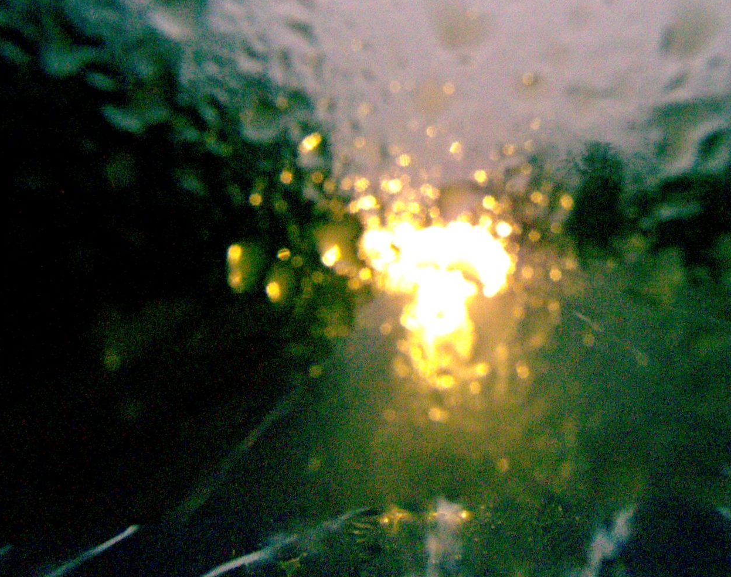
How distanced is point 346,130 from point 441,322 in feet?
201

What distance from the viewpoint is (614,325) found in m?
8.44

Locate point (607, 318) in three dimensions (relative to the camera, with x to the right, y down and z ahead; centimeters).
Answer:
(433, 56, 913)

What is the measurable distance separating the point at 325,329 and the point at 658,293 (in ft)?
25.5

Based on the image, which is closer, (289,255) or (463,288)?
(463,288)

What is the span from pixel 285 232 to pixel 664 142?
37.3 metres

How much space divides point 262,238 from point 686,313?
1432 cm

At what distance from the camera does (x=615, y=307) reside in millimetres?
10240

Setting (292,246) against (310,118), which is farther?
(310,118)

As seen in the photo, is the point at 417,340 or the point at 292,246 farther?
the point at 292,246

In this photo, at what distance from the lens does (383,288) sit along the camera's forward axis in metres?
16.9

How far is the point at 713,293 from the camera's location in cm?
1134

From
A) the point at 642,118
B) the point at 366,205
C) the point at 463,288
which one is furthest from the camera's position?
the point at 366,205

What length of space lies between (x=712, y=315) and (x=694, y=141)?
143ft

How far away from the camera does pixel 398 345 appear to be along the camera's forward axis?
26.3 ft

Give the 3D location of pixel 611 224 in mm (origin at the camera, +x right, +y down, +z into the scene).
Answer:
(17158, -4393, 34962)

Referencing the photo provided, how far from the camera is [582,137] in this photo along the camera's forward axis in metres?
58.4

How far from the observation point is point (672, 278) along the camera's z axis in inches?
587

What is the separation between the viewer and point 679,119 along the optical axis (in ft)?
140

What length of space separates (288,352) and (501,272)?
13296 mm

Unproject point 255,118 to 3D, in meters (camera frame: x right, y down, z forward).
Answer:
(-9.35, -14.75, 47.16)

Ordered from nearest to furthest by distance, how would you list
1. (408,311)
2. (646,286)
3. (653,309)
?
1. (653,309)
2. (408,311)
3. (646,286)

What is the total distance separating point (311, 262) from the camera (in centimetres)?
2487
